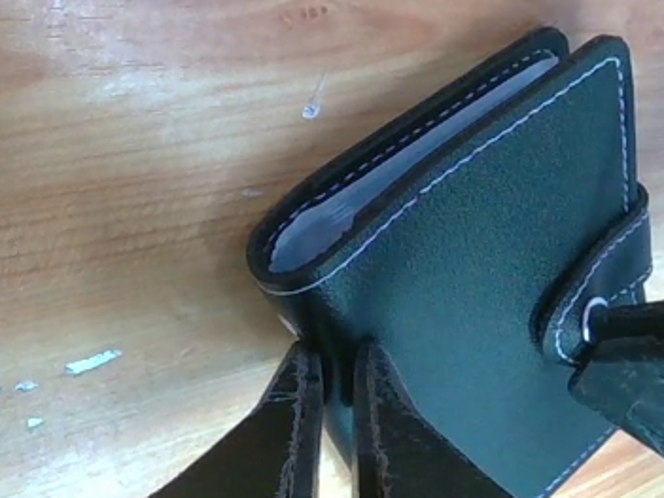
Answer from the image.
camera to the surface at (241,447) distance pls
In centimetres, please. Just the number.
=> 9.4
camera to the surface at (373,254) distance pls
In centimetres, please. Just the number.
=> 12.8
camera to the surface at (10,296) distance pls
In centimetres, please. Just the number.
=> 12.0
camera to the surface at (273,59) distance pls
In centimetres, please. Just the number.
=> 12.5
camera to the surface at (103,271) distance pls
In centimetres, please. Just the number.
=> 12.6
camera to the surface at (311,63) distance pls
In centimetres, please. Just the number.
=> 12.9
